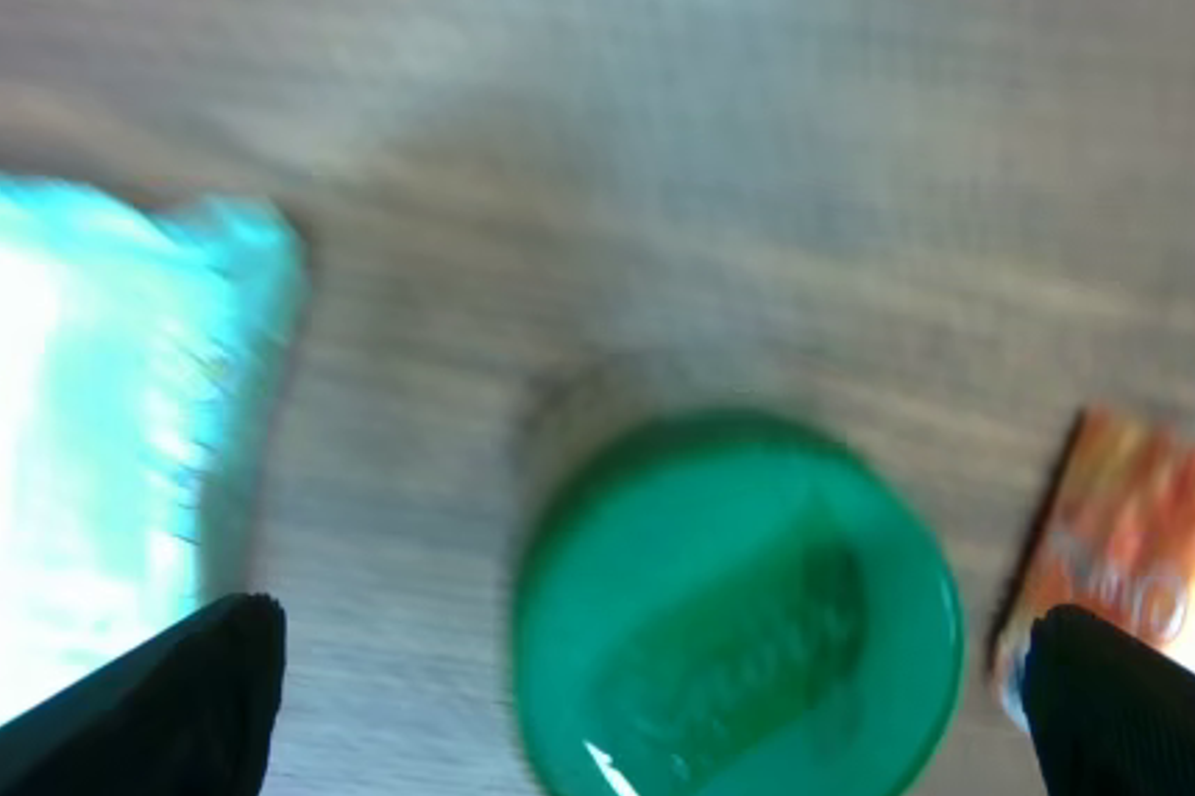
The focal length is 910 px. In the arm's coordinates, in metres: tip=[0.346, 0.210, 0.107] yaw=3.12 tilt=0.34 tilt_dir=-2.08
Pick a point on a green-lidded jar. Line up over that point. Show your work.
Green-lidded jar: at (739, 624)
Going straight down, the gripper lands at: (626, 547)
Error right in the image ≈ 0.016 m
Error up in the image ≈ -0.012 m
Image right, in the arm's axes = (cos(yaw), sin(yaw)) = (cos(3.12), sin(3.12)) = (-1.000, 0.022)
Image up, in the arm's axes = (-sin(yaw), cos(yaw)) = (-0.022, -1.000)
Move = error right × image right + error up × image up = 0.016 × (-1.000, 0.022) + (-0.012) × (-0.022, -1.000) = (-0.016, 0.012) m
New position = tip + move = (0.346, 0.210) + (-0.016, 0.012) = (0.330, 0.222) m
Distance to move = √((-0.016)² + 0.012²) = 0.02000 m
Lined up to begin with (within 0.02 m)? 0.02000 ≥ 0.02, so no
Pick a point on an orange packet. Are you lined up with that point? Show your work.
Orange packet: at (1185, 527)
Going straight down, the gripper lands at: (626, 547)
Error right in the image ≈ 0.117 m
Error up in the image ≈ -0.017 m, ignoring height (the point only appears above the landing spot because of the viewpoint)
Image right, in the arm's axes = (cos(yaw), sin(yaw)) = (cos(3.12), sin(3.12)) = (-1.000, 0.022)
Image up, in the arm's axes = (-sin(yaw), cos(yaw)) = (-0.022, -1.000)
Move = error right × image right + error up × image up = 0.117 × (-1.000, 0.022) + (-0.017) × (-0.022, -1.000) = (-0.117, 0.020) m
New position = tip + move = (0.346, 0.210) + (-0.117, 0.020) = (0.229, 0.230) m
Distance to move = √((-0.117)² + 0.020²) = 0.119 m
Lined up (within 0.02 m)? 0.119 ≥ 0.02, so no
